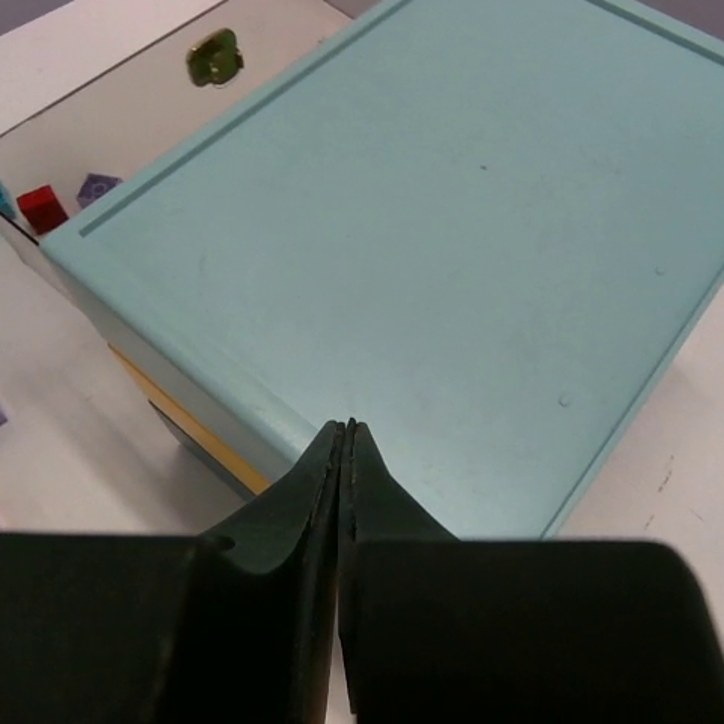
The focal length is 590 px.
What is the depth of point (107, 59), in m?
0.651
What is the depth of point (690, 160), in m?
0.279
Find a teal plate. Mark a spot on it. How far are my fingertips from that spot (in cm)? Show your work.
Where the fingertips would meet: at (346, 436), depth ≈ 14.9 cm
Teal plate: at (459, 234), depth ≈ 25.5 cm
Forward = object depth - fingertip depth = 25.5 - 14.9 = 10.6 cm
Right of the fingertips ≈ 4.4 cm
Down from the fingertips ≈ -7.5 cm
Distance = √(forward² + right² + down²) = √(10.6² + 4.4² + (-7.5)²) = 13.7 cm
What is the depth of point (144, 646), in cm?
3.0
